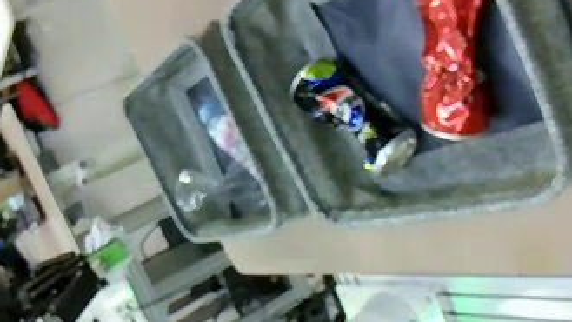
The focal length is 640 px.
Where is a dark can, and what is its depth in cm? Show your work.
Location: (327, 91)
Opposite edges: (302, 69), (406, 162)
Apparent size = sqrt((406 - 302)^2 + (162 - 69)^2) = 140 px
Real size ≈ 12.0 cm
Distance from the camera = focal length * real size / apparent size = 640 * 12.0 / 140 = 54.9 cm
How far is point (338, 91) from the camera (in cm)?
53.3
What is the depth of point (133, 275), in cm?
217.4
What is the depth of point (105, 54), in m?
3.646
